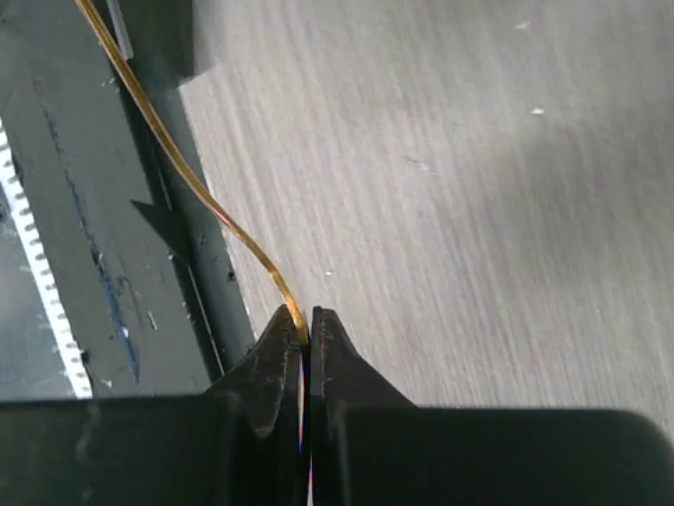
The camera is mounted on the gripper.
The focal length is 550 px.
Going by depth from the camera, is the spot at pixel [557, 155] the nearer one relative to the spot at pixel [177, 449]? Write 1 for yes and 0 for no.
0
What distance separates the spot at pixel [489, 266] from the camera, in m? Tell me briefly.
0.250 m, roughly.
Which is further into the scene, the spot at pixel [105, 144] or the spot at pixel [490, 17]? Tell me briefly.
The spot at pixel [105, 144], I'd say.
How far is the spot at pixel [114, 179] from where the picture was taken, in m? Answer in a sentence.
The spot at pixel [114, 179] sits about 0.328 m away.
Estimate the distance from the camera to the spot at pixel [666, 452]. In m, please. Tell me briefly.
Somewhere near 0.033 m.
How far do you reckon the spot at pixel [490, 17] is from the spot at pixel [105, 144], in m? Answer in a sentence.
That's roughly 0.228 m.
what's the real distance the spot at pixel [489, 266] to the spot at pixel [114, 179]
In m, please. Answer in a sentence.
I get 0.225 m.
